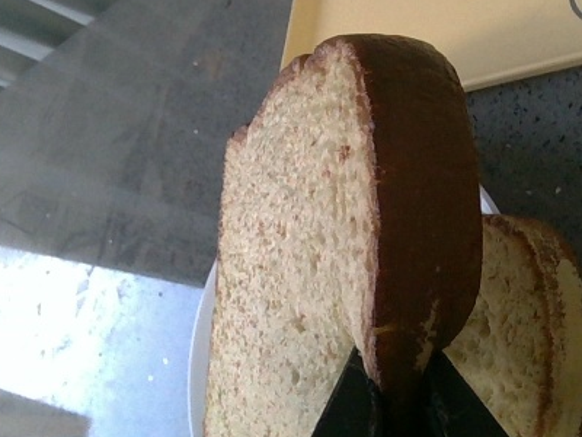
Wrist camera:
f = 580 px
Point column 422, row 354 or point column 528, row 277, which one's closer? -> Point column 422, row 354
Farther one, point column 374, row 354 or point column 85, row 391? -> Point column 85, row 391
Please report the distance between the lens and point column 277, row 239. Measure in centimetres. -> 14.6 centimetres
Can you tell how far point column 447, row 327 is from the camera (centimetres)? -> 8.8 centimetres
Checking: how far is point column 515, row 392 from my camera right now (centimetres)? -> 15.2 centimetres
